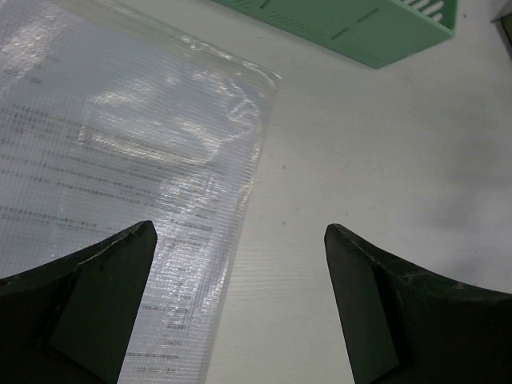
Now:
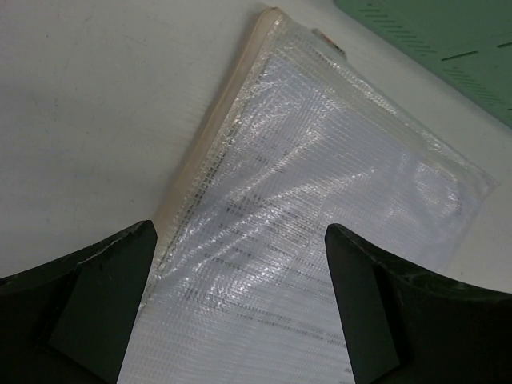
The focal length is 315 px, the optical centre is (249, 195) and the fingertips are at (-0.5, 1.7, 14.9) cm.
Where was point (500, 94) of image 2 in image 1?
out of view
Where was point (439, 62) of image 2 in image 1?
out of view
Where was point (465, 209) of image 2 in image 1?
[255, 103]
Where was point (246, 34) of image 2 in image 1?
out of view
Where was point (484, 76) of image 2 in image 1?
out of view
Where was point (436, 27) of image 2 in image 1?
out of view
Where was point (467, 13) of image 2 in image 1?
out of view
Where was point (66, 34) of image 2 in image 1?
out of view
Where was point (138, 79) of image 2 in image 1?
out of view
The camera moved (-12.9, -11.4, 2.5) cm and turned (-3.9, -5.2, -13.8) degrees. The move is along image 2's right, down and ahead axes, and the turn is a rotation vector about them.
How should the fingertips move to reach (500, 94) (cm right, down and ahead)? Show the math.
Same point in image 1: out of view, so can't triangulate
Estimated depth ≈ 22.3 cm
Right of the camera ≈ 18.0 cm
Down from the camera ≈ -7.2 cm
From the fingertips = (right, down, depth) − fingertips = (18.0, -7.2, 22.3) − (-0.5, 1.7, 14.9) = (18.5, -8.9, 7.4) cm
Between the fingers? no
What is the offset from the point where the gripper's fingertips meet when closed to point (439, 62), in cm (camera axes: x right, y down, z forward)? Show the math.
Same point in image 1: out of view, so can't triangulate
Estimated depth ≈ 21.3 cm
Right of the camera ≈ 13.0 cm
Down from the camera ≈ -9.1 cm
From the fingertips = (right, down, depth) − fingertips = (13.0, -9.1, 21.3) − (-0.5, 1.7, 14.9) = (13.5, -10.8, 6.4) cm
Between the fingers? no
